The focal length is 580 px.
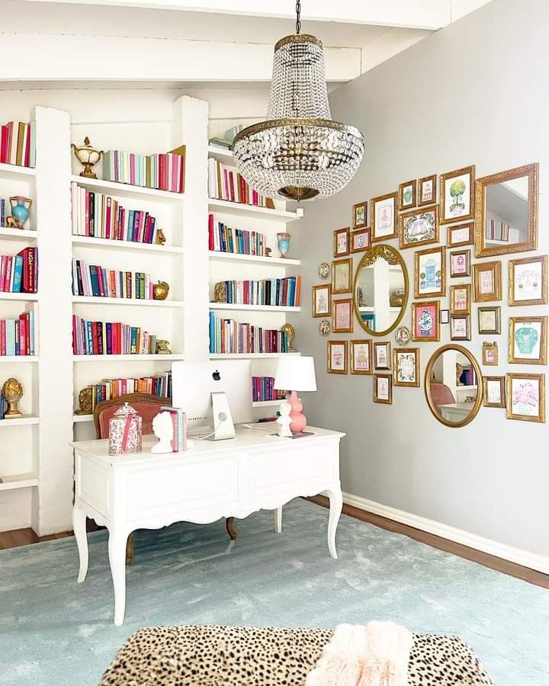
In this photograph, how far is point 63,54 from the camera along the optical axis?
3670mm

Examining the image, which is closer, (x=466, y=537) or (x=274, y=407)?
(x=466, y=537)

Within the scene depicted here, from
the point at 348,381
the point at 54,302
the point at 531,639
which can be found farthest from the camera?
the point at 348,381

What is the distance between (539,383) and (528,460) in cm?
45

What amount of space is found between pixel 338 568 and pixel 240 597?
636 millimetres

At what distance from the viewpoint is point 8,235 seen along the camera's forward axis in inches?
150

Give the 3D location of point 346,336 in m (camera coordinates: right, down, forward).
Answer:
(0.57, -0.05, 4.61)

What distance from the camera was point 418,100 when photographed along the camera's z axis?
13.0 feet

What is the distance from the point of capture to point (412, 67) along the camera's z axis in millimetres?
4031

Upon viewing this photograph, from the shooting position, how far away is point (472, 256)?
3.59 metres

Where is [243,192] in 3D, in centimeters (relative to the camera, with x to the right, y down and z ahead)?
(-26, -126, 488)

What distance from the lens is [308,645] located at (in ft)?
4.24

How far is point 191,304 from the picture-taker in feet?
14.8

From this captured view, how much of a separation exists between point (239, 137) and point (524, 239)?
1.71m

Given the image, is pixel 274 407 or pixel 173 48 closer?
pixel 173 48

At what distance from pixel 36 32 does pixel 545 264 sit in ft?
10.9

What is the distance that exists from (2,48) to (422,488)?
3834mm

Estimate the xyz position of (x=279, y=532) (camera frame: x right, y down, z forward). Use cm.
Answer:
(3, 124, 380)

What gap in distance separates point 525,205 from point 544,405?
1.12m

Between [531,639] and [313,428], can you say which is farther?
[313,428]

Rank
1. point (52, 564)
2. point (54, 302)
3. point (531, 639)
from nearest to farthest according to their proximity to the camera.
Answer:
point (531, 639)
point (52, 564)
point (54, 302)

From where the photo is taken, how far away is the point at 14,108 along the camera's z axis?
397cm

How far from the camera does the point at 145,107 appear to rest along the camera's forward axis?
452 centimetres
